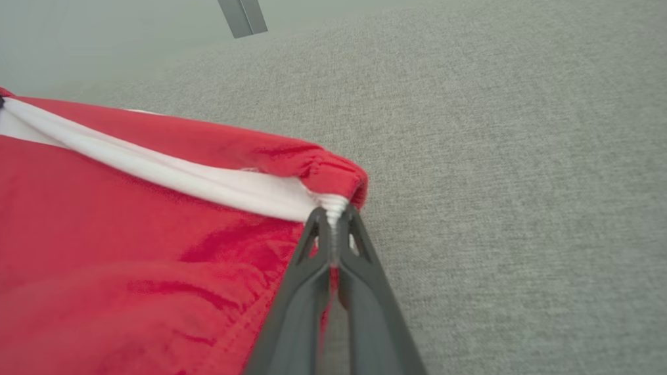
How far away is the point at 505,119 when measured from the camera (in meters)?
0.163

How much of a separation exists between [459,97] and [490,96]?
0.016 m

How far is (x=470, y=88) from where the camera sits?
183 millimetres

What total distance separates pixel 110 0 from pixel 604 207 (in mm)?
792

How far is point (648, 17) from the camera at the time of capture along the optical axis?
203mm

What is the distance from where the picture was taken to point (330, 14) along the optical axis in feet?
1.966

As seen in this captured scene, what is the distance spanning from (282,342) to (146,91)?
0.281 m

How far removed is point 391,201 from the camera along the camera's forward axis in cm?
14.3

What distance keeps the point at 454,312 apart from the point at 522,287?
25 millimetres

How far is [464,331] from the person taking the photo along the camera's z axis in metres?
0.106

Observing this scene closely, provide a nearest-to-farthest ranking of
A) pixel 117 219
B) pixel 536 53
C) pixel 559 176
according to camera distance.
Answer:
pixel 559 176 → pixel 117 219 → pixel 536 53

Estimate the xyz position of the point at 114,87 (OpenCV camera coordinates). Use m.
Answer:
(-0.209, -0.095, 0.297)

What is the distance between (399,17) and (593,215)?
21.8 centimetres

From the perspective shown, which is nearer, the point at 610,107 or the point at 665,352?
the point at 665,352

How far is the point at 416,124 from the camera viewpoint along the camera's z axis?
0.172 m

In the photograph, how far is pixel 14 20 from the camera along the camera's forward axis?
611 mm

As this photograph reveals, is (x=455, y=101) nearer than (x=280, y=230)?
No

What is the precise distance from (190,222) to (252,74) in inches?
5.63

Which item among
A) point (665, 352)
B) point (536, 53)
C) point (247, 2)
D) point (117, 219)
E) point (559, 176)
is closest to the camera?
point (665, 352)

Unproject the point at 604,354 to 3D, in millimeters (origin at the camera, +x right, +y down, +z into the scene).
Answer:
(81, 50, 96)

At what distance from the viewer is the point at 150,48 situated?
655 millimetres

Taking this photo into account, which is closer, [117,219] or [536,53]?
[117,219]

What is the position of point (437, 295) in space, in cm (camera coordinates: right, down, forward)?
(3.7, 3.8, 11.5)
